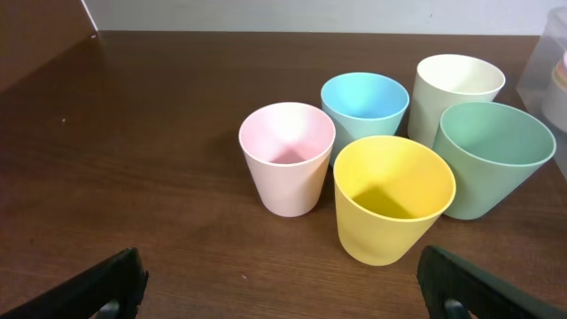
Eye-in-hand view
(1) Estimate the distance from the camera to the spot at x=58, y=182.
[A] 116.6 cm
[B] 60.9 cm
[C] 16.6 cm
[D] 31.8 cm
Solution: D
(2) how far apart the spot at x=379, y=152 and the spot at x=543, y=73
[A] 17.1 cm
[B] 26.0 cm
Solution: B
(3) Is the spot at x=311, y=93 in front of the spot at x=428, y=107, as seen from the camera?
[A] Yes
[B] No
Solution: B
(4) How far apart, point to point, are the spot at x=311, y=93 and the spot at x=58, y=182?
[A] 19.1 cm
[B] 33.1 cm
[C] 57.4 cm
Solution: B
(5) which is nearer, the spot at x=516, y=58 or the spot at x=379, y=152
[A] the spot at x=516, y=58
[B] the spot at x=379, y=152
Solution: B
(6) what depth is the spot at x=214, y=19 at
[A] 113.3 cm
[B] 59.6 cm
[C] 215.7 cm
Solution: B
